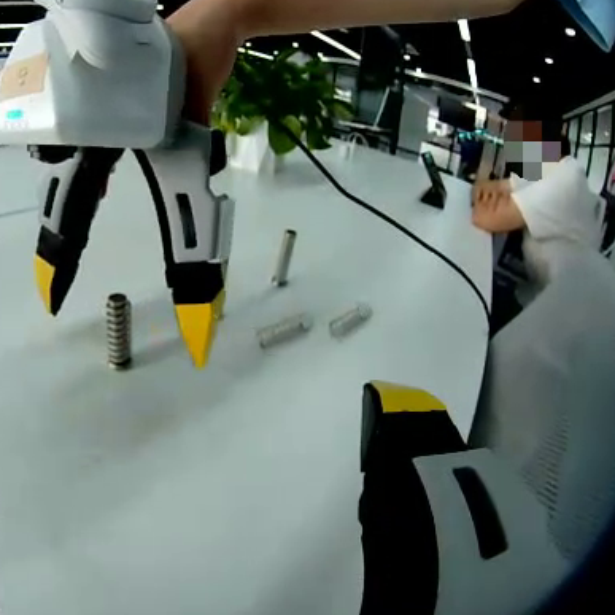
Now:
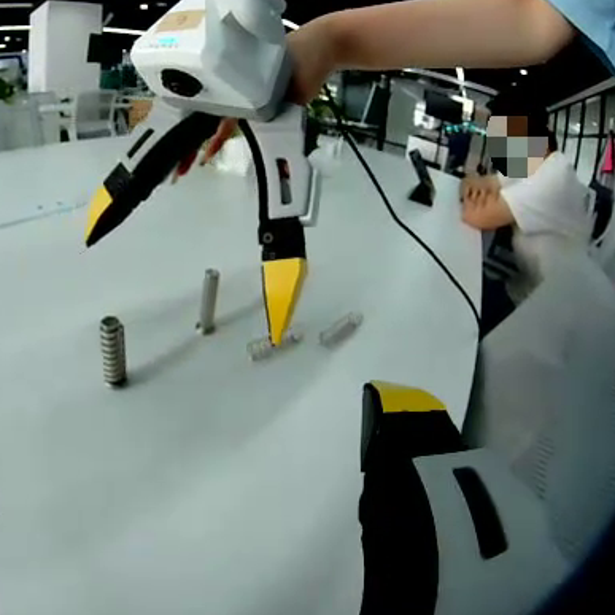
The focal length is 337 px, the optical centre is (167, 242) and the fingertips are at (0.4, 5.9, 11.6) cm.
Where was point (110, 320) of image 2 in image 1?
[117, 296]
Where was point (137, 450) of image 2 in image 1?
[139, 432]
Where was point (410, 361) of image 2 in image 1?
[419, 357]
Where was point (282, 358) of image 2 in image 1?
[290, 347]
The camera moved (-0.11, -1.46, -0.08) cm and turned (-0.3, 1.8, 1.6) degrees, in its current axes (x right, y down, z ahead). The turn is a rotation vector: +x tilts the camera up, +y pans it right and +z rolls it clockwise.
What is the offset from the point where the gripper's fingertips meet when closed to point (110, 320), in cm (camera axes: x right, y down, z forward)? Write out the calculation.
Match in image 1: (117, 296)
Lens distortion: small
Without the rotation = (117, 296) rotated by (0.3, -1.8, -1.6) degrees = (108, 296)
Parallax in y = 296 - 320 = -24 px
Pixels from centre = 296 - 242 = 54 px
Depth = (focal length * move down - pixels from centre * move ahead) / parallax = (337 * (-1.46) - 54 * (-0.08)) / (-24) = (-492.02 - (-4.32)) / (-24) = -487.7 / (-24) = 20.3 cm
Right of the camera ~ -3.6 cm
Down from the camera ~ 4.8 cm
From the fingertips = (right, down, depth) - fingertips = (-3.6, 4.8, 20.3) - (0.4, 5.9, 11.6) = (-4.0, -1.1, 8.7) cm
Between the fingers? no
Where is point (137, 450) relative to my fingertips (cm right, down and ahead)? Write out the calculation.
Match in image 1: (139, 432)
Lens distortion: too large to triangulate
Estimated depth ~ 17.8 cm
Right of the camera ~ -1.9 cm
Down from the camera ~ 12.8 cm
From the fingertips = (right, down, depth) - fingertips = (-1.9, 12.8, 17.8) - (0.4, 5.9, 11.6) = (-2.3, 6.9, 6.2) cm
Between the fingers? no
